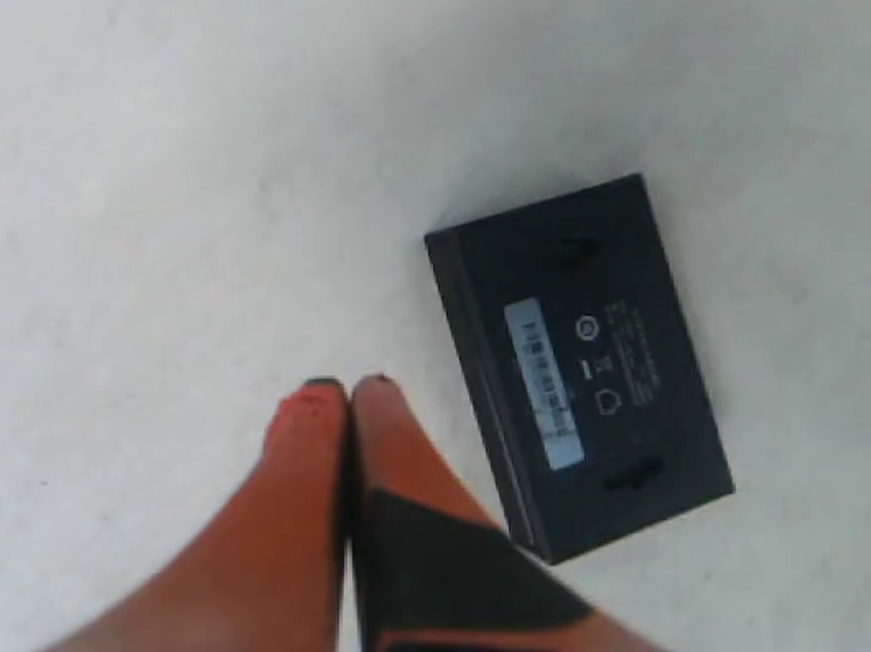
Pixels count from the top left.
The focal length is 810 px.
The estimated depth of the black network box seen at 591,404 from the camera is 0.19 metres.
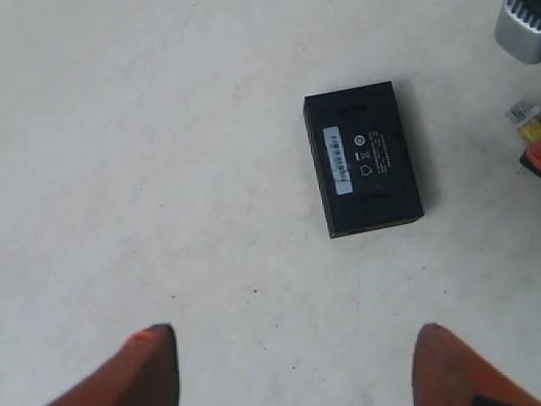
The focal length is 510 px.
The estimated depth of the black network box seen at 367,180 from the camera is 0.29 metres.
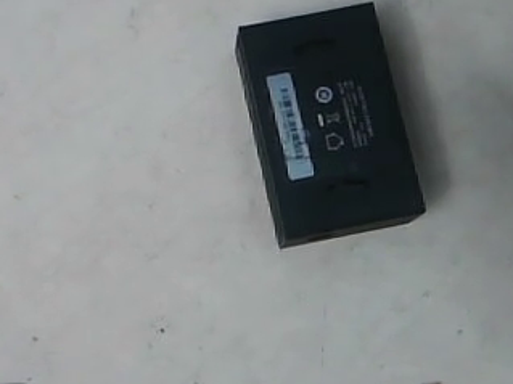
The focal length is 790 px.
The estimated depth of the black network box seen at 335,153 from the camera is 0.29 metres.
